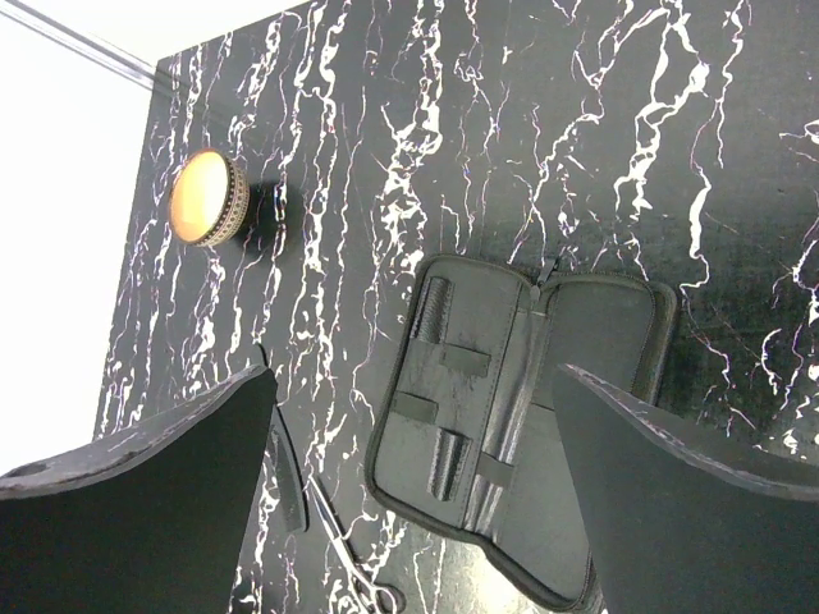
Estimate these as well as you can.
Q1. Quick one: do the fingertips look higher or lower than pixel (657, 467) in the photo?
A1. Higher.

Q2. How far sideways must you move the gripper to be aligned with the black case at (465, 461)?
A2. 4.2 cm to the right.

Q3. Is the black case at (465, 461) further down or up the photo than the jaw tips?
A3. Down.

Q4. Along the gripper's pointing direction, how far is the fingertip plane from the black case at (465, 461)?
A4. 8.4 cm.

